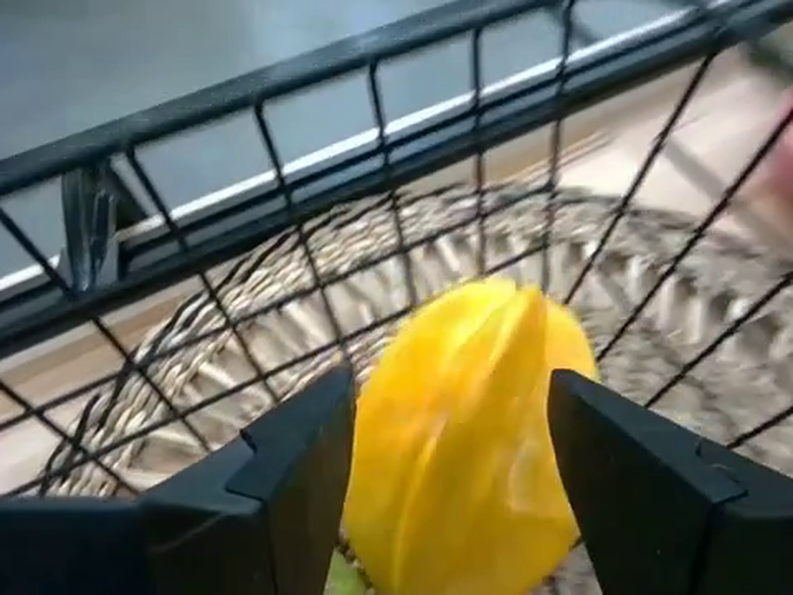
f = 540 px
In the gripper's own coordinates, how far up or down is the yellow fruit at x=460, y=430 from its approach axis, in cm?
2.1 cm down

